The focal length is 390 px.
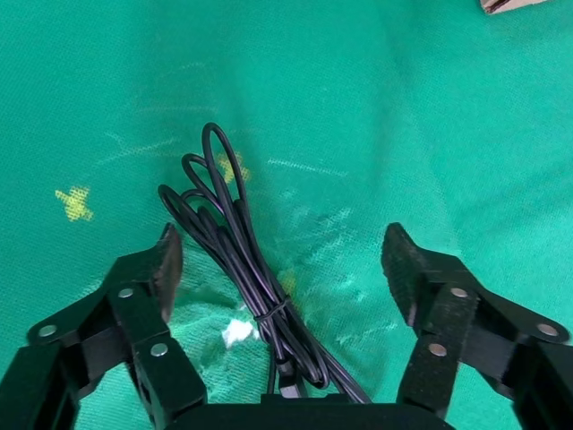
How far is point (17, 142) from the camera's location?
15.0 cm

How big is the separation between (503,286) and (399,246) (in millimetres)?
93

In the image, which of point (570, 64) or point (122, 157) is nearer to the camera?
point (122, 157)

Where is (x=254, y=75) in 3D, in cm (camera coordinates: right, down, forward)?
(-1.5, -6.3, 17.8)

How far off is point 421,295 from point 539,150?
14.4 cm

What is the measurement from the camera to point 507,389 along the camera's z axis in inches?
4.21

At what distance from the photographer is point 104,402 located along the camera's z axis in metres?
0.155

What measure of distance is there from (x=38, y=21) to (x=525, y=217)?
247 millimetres

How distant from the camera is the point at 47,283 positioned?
5.92 inches

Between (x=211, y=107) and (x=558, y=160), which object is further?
(x=558, y=160)

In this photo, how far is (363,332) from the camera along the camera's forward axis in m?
0.185

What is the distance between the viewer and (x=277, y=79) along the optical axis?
181mm

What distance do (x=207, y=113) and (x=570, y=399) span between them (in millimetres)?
152

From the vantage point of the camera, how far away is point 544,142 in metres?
0.219

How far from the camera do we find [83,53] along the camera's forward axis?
6.22 inches

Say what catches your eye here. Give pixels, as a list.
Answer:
- thin cable (232, 233)

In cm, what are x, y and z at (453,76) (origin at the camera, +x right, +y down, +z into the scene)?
(8.5, -7.1, 20.7)
